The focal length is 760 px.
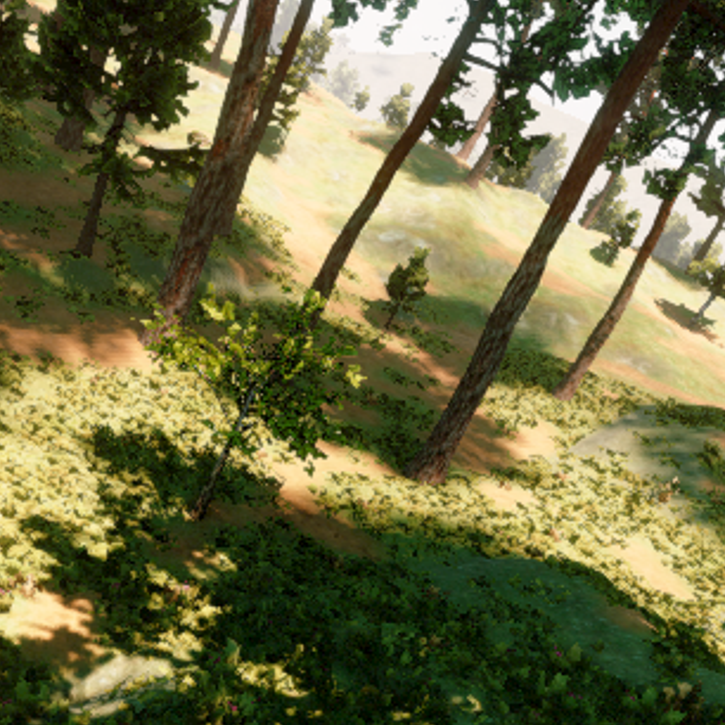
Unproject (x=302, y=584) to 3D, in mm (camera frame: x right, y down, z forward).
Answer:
(-1148, 4232, 13871)

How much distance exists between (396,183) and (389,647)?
42990 millimetres

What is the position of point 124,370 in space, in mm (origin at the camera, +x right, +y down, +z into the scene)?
(-6660, 295, 20829)

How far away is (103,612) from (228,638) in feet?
8.30

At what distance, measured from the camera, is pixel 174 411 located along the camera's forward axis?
65.6ft

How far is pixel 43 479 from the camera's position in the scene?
584 inches

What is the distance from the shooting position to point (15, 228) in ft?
82.7

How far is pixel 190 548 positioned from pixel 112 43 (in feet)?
49.0

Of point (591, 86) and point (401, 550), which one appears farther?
point (591, 86)

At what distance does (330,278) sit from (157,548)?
11.4 metres

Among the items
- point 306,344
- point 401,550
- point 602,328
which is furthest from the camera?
point 602,328

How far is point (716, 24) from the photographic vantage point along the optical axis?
20568 mm

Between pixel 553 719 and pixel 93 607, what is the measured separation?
25.0ft

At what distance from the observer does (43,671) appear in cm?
1053

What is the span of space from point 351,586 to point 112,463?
20.9ft

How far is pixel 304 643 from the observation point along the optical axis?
12.2 metres

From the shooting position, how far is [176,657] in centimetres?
1128

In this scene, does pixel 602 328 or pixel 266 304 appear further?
pixel 602 328

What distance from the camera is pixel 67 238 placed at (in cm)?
2620

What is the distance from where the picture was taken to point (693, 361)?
44.4 meters

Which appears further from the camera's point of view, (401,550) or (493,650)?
(401,550)

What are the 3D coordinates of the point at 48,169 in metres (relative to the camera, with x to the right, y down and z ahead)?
(-12.47, -7.40, 30.61)

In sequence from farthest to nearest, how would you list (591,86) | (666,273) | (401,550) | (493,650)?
(666,273)
(591,86)
(401,550)
(493,650)
